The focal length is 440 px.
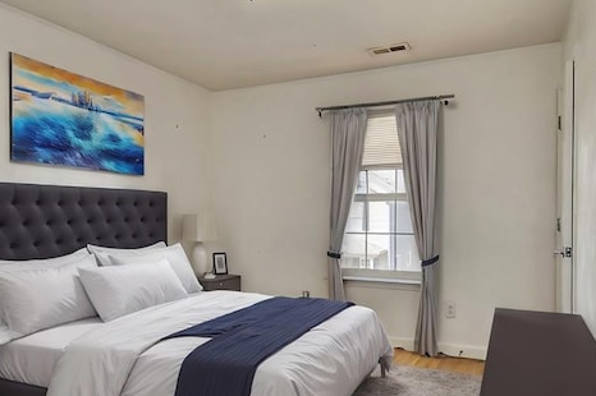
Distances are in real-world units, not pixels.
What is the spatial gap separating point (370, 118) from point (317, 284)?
1677 mm

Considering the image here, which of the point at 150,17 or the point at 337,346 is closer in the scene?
the point at 337,346

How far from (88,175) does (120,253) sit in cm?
66

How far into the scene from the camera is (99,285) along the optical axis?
284 centimetres

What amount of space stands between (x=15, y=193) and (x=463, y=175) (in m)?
3.33

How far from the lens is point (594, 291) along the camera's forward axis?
1865 mm

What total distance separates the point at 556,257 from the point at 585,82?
1.72m

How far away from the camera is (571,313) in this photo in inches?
96.3

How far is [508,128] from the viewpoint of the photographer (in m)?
3.60

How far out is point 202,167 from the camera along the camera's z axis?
473 centimetres

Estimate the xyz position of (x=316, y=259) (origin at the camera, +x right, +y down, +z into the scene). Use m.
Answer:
(0.19, 0.62, 4.35)

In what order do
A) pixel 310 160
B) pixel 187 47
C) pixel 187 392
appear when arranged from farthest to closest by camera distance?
pixel 310 160 → pixel 187 47 → pixel 187 392

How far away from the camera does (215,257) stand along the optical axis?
4588mm

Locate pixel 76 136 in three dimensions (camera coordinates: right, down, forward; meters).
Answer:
(-1.63, -0.45, 3.36)

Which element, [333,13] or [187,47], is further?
[187,47]

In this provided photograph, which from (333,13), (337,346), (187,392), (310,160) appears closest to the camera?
(187,392)

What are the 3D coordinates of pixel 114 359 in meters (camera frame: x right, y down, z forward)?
(-0.89, 0.79, 2.17)

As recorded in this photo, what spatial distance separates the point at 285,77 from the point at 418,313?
8.36 feet

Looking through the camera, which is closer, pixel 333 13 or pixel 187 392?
pixel 187 392

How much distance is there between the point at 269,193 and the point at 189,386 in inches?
109

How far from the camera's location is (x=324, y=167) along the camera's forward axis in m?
4.34

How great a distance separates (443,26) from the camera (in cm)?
317

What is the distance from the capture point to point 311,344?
2.26 m
